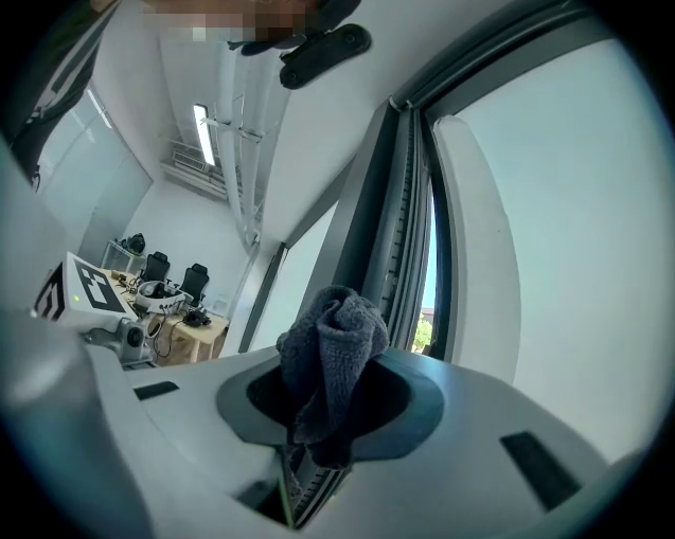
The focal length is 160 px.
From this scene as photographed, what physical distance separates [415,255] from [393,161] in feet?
0.489

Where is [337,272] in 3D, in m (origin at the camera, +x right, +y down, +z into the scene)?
(0.000, 0.003, 0.155)

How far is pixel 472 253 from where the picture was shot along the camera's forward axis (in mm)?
194

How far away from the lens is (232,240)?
2985mm

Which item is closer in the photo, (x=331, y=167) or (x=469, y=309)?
(x=469, y=309)

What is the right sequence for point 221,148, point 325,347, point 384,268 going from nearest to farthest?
point 325,347
point 384,268
point 221,148

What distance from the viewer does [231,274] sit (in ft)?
9.711

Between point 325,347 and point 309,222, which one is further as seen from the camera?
point 309,222

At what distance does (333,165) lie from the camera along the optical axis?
62.7 cm

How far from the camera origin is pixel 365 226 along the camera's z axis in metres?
0.170

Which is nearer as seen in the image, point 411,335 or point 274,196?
point 411,335

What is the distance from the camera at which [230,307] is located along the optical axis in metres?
2.878

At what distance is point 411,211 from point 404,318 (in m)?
0.113

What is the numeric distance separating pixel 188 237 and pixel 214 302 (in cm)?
141.6

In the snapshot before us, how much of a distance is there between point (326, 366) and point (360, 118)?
0.617 m

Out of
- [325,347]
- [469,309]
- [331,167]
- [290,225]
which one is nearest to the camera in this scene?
[325,347]

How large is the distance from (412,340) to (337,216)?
0.674ft

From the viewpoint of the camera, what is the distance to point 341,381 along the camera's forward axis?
63 millimetres

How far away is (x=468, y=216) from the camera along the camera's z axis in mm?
202

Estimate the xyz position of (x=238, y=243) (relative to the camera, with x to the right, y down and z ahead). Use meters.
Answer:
(-2.085, -0.553, 3.043)

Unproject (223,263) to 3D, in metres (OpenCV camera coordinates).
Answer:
(-2.353, -0.119, 2.875)

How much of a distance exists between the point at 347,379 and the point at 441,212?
0.244m

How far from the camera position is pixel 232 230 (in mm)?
2984
